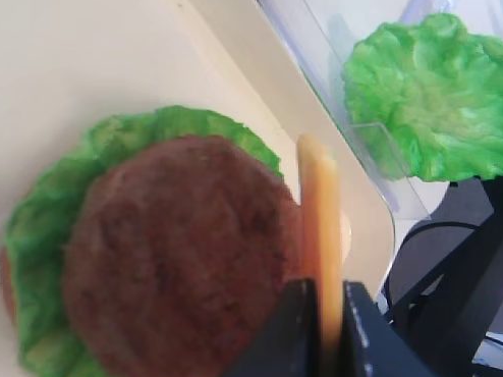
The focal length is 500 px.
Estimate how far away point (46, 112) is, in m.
0.165
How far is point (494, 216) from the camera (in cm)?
48.1
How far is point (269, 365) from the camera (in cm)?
8.0
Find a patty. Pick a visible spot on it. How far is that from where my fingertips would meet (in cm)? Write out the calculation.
Where the fingertips would meet: pixel (325, 301), depth ≈ 12.1 cm
Patty: pixel (183, 247), depth ≈ 15.6 cm
Forward = object depth - fingertip depth = 15.6 - 12.1 = 3.5 cm
Right of the fingertips ≈ -4.4 cm
Down from the fingertips ≈ -0.9 cm
Distance = √(forward² + right² + down²) = √(3.5² + (-4.4)² + (-0.9)²) = 5.7 cm
